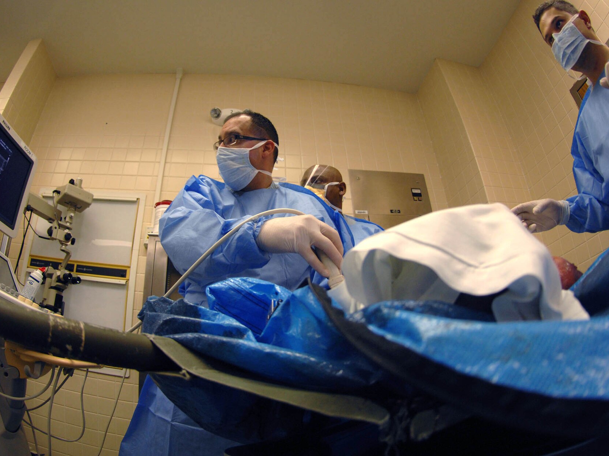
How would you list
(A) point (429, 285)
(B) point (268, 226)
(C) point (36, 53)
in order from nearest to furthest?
(A) point (429, 285), (B) point (268, 226), (C) point (36, 53)

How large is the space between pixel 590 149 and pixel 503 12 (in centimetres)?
165

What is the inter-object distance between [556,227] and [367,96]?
173 cm

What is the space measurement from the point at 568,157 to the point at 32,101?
11.5ft

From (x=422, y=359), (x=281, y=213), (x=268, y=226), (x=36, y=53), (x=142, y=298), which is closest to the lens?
(x=422, y=359)

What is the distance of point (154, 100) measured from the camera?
2.82 meters

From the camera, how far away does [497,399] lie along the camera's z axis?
0.26m

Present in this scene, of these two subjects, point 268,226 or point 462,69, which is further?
point 462,69

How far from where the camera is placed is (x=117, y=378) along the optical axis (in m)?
1.95

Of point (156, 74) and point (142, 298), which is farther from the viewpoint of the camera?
point (156, 74)

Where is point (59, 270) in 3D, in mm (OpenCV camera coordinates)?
(-1398, 240, 2025)

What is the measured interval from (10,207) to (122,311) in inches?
31.3

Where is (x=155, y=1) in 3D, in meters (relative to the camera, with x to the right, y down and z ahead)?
(-1.02, -1.54, 2.45)

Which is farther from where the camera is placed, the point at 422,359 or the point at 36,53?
the point at 36,53

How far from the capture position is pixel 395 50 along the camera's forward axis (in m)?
2.85

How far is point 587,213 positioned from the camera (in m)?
1.40

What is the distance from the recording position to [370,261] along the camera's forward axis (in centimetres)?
37

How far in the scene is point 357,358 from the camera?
0.40 m

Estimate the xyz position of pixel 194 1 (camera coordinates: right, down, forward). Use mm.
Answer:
(-748, -1543, 2464)

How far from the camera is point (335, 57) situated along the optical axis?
9.55ft

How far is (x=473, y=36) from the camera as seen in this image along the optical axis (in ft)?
9.07

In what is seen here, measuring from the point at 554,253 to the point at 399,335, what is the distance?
7.82 feet

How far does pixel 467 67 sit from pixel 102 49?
9.31 ft
